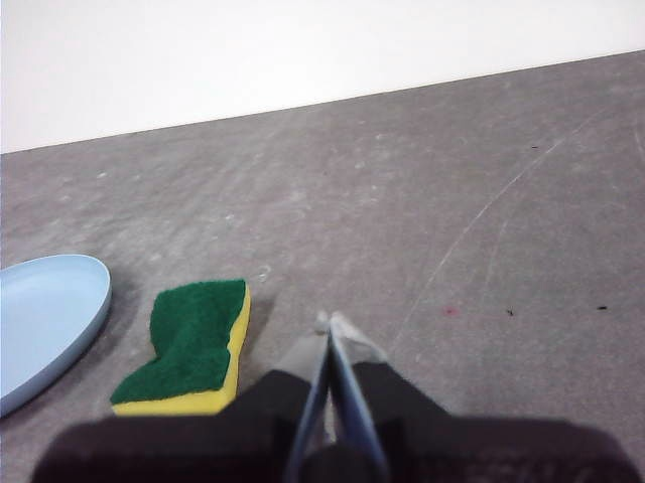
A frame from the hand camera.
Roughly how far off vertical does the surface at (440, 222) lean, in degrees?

90 degrees

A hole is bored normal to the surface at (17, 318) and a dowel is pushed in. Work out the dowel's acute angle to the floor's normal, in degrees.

1 degree

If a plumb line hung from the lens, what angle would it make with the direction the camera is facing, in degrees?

58 degrees

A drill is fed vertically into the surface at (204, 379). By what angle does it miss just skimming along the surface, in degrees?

46 degrees

